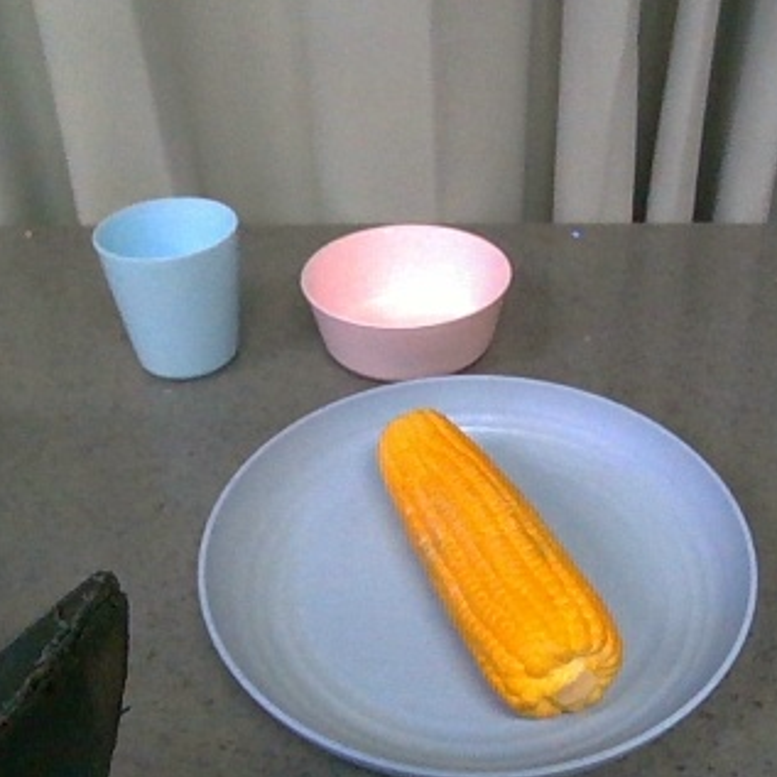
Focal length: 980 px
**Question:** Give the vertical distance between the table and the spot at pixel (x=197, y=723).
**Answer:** It's 0.0 centimeters up.

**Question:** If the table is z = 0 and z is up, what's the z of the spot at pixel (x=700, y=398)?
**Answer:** It's 0.0 centimeters up.

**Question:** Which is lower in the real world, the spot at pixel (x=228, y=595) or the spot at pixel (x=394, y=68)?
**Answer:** It's the spot at pixel (x=228, y=595).

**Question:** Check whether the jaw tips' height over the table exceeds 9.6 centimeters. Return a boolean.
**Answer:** true

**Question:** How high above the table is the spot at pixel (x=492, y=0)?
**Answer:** It's 16.2 centimeters up.

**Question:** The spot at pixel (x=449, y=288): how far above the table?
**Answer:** Its height is 2.1 centimeters.

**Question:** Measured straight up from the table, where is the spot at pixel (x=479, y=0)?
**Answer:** Its height is 16.3 centimeters.

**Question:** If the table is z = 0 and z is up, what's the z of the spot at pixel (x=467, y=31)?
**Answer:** Its height is 14.4 centimeters.

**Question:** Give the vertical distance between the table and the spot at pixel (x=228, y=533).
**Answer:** It's 2.7 centimeters up.

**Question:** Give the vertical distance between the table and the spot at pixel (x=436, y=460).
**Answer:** It's 4.7 centimeters up.

